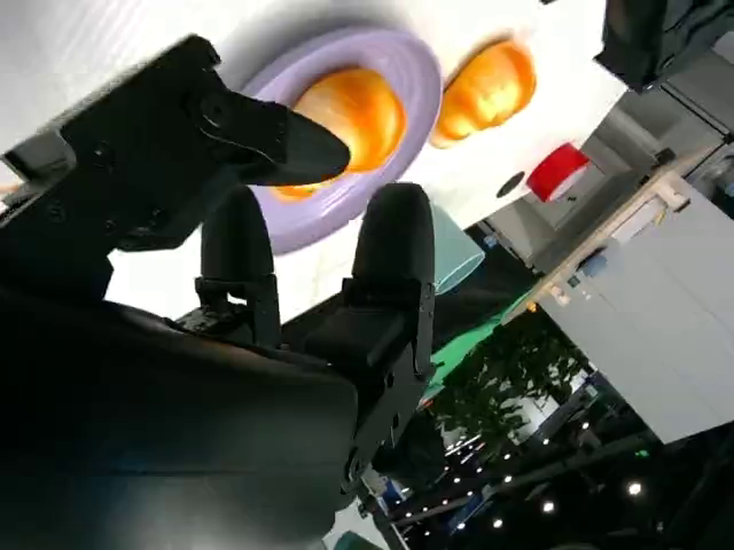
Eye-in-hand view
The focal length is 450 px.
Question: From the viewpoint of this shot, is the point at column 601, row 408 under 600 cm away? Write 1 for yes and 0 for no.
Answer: 1

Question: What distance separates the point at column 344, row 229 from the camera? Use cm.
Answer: around 46.8 cm

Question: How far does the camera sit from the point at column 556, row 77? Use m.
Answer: around 0.487 m

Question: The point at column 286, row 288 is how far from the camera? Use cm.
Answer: around 49.3 cm

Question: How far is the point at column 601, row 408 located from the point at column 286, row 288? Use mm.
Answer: around 4348 mm

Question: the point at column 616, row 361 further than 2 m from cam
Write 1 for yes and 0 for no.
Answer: 1

